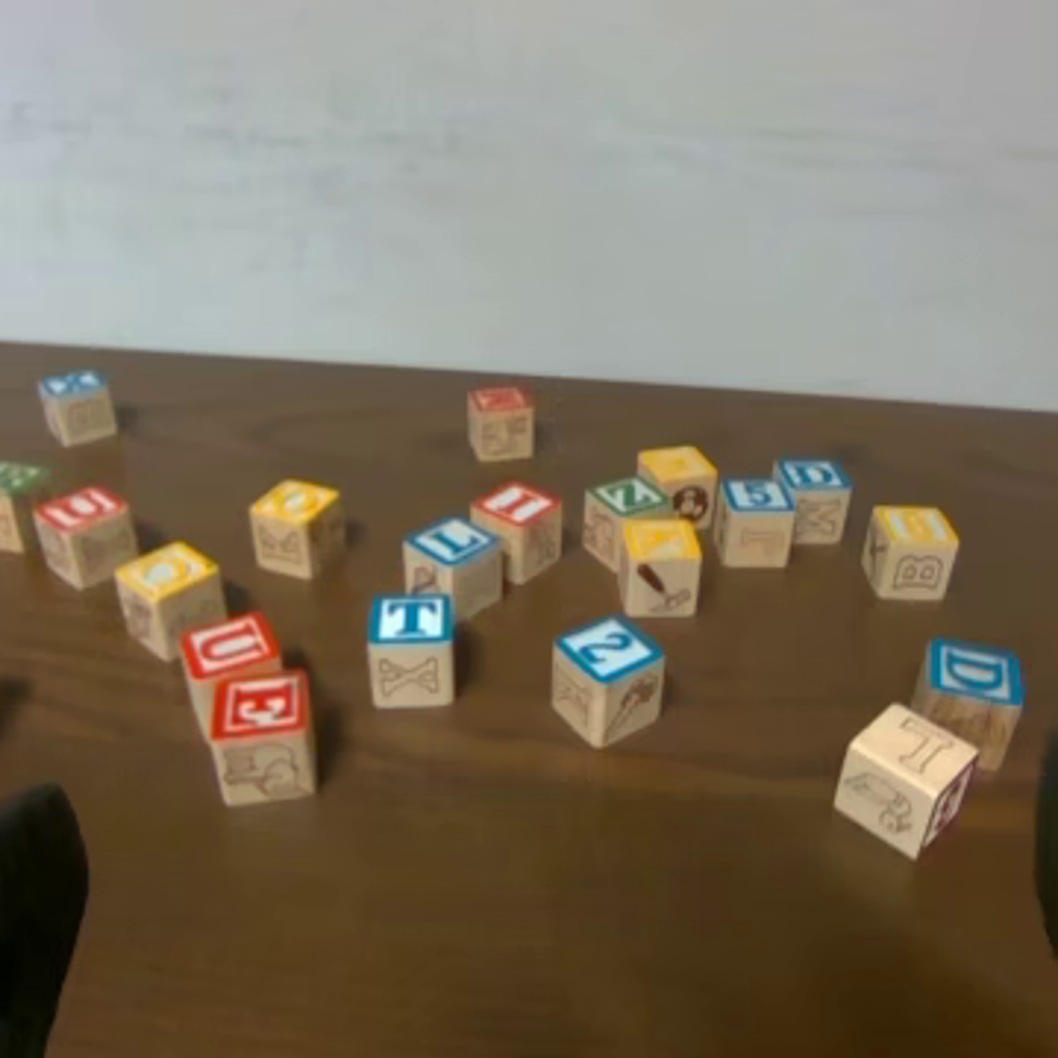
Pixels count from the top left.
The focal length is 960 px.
To grasp the block near x=909, y=759, what opening width is needed? 40 millimeters wide.
